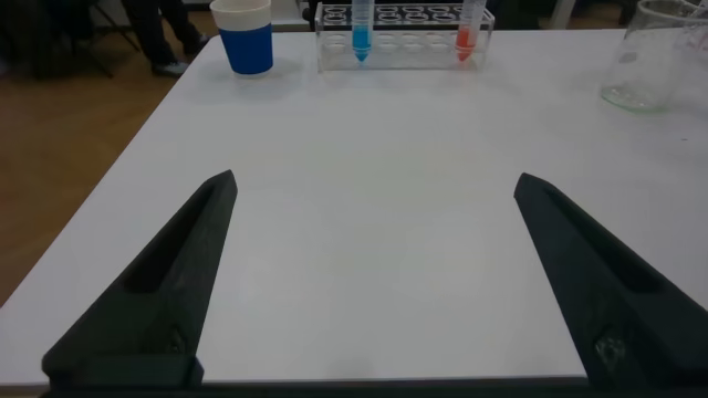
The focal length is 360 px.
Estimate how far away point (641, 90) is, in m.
0.412
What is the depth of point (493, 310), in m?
0.243
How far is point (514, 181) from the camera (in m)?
0.338
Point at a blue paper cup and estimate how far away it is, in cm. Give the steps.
Position in the image: (241, 16)
Opposite edges: (221, 38), (271, 36)
Size in pixels = √((271 - 221)² + (38 - 36)²) = 50 px
Actual size ≈ 6.4 cm
Distance = focal length × actual size / size in pixels = 360 × 6.4 / 50 = 46.1 cm
